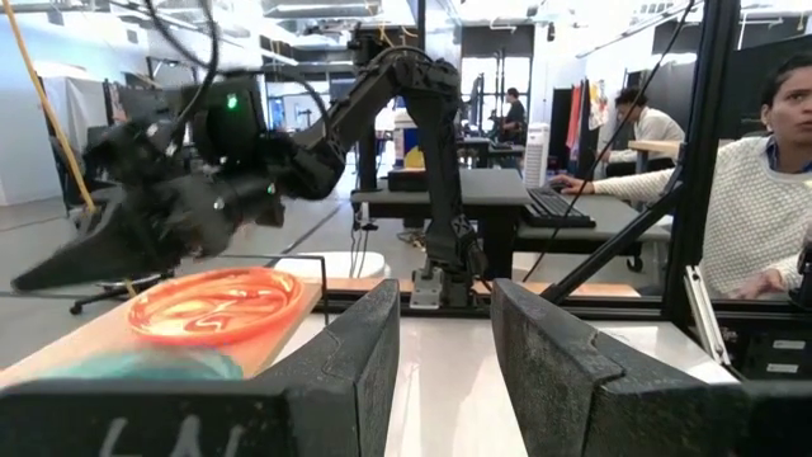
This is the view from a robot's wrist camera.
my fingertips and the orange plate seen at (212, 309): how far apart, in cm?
35.1
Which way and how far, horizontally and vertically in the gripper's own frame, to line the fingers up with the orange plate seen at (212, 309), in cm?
left by 20.0, down by 14.8
